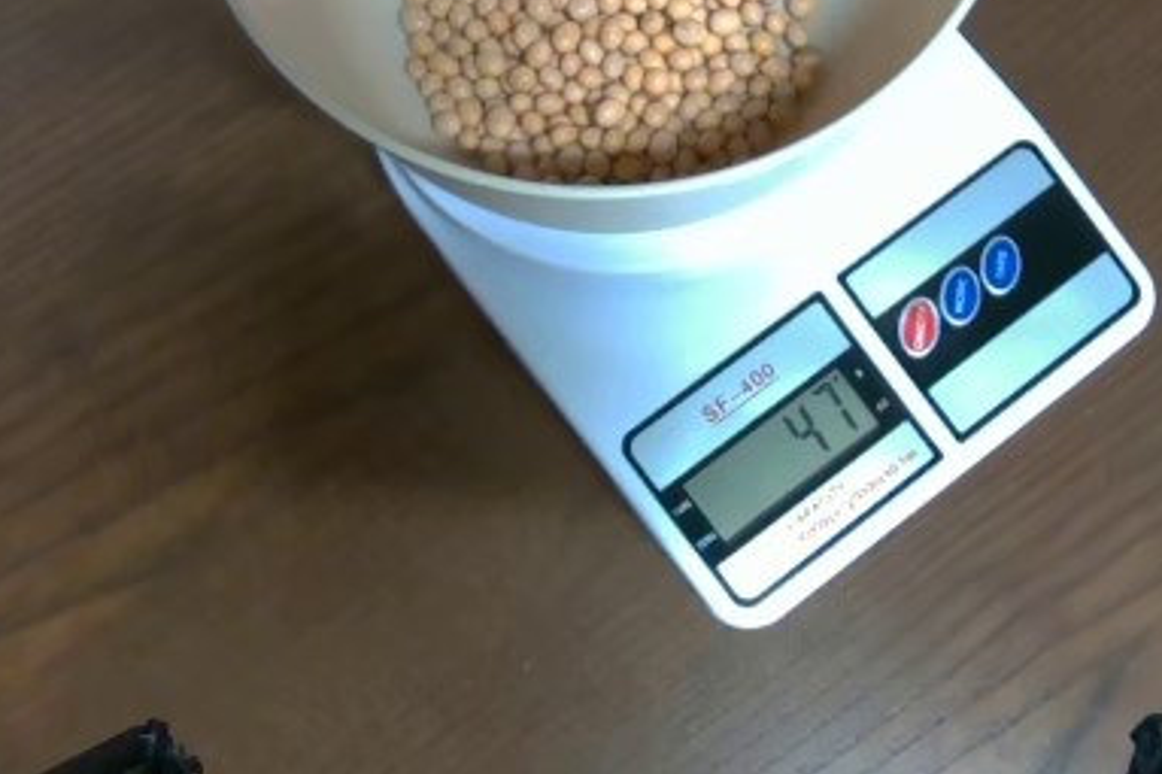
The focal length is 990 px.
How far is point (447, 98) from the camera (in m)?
0.24
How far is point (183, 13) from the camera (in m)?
0.29
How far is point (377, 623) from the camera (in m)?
0.27
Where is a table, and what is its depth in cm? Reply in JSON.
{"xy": [59, 514], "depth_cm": 26.8}
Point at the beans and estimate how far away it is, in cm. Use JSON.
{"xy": [605, 40], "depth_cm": 24.2}
